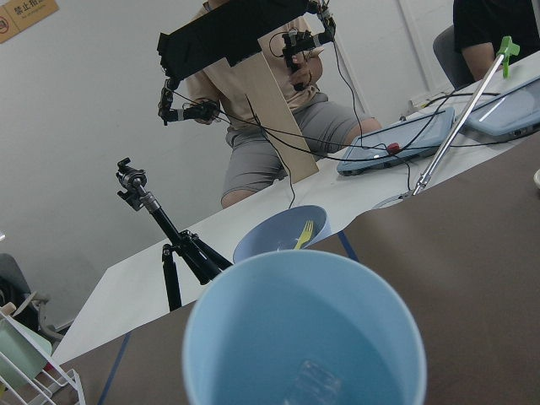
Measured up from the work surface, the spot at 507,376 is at 0 centimetres.
